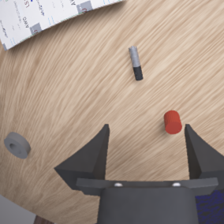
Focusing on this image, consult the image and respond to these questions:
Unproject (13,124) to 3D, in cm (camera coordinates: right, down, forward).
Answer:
(-21.0, 2.6, 32.4)

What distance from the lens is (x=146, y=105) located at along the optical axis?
0.245 meters

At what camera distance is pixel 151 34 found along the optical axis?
18.6 centimetres

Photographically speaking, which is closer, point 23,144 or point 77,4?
point 77,4

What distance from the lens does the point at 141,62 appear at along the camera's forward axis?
0.210 metres

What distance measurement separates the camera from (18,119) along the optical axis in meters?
0.312

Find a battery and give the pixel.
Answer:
(135, 62)

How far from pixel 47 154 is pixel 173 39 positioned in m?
0.338

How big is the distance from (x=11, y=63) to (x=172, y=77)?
0.252m

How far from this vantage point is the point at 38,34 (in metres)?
0.210

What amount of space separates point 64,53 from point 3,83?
0.472ft

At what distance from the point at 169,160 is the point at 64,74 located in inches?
9.52

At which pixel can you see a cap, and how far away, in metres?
(172, 122), 0.222 metres

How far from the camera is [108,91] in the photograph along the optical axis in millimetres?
242

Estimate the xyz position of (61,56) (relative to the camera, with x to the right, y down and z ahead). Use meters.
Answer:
(-0.073, -0.075, 0.223)

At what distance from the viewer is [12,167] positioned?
0.442 m

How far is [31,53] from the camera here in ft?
0.748
